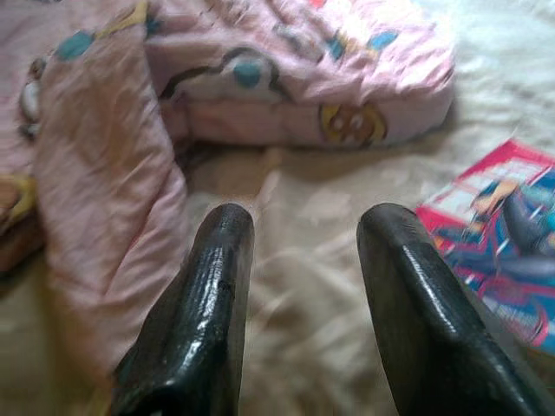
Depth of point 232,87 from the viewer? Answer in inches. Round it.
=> 14 in
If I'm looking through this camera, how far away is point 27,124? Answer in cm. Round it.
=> 37 cm
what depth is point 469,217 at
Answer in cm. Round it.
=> 32 cm
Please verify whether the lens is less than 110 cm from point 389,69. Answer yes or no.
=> yes
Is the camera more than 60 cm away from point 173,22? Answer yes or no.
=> no
